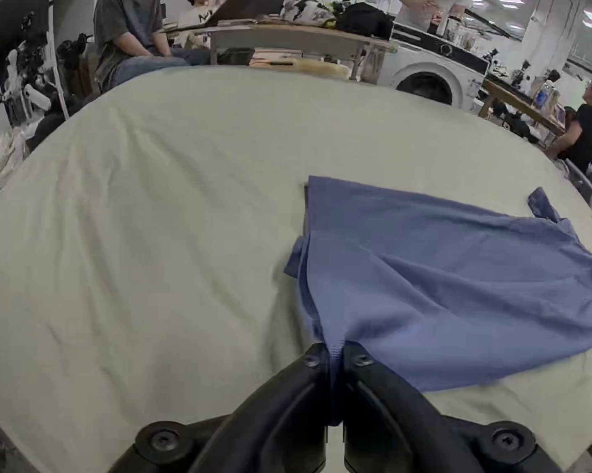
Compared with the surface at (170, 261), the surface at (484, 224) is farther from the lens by 2.0 in.
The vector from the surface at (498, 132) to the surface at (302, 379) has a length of 44.9 in.
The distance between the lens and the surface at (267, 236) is 9.3 in.
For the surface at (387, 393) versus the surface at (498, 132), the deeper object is the surface at (498, 132).
